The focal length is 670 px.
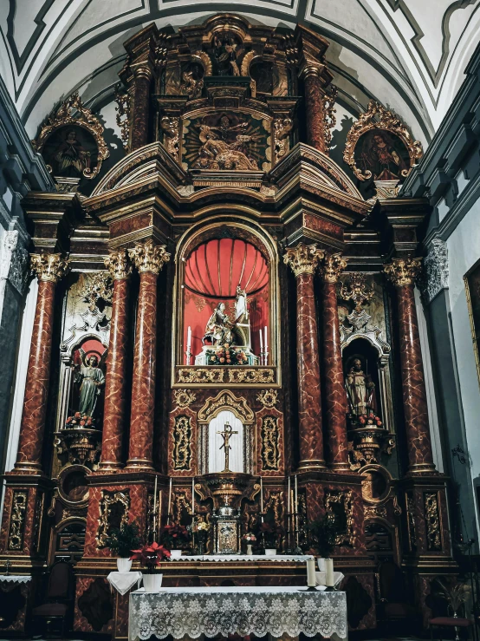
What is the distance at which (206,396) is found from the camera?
11.2 metres

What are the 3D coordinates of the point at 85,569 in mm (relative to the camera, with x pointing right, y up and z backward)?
(-2243, -3607, -9688)

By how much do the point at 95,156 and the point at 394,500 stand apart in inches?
338

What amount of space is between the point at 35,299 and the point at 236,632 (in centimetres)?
740

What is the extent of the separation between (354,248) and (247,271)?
82.2 inches

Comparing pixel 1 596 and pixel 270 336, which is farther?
pixel 270 336

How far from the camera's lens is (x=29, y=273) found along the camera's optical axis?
11.8 meters

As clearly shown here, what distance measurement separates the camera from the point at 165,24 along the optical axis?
14102mm

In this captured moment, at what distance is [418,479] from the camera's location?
10.6 meters

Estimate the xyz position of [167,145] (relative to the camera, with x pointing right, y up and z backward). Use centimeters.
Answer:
(-141, 341, -1301)

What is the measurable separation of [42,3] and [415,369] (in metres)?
9.15

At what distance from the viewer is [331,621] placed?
643cm

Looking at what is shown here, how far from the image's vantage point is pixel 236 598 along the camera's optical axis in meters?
6.39

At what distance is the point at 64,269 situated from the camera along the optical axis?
39.5ft

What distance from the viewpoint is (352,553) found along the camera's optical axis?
32.4 ft

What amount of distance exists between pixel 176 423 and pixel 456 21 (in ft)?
26.3

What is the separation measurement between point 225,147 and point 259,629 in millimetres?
9068

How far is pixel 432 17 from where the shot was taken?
11.5m

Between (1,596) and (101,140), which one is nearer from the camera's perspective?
(1,596)

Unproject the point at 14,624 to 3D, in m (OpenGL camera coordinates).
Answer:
(-3.29, -4.42, -9.73)
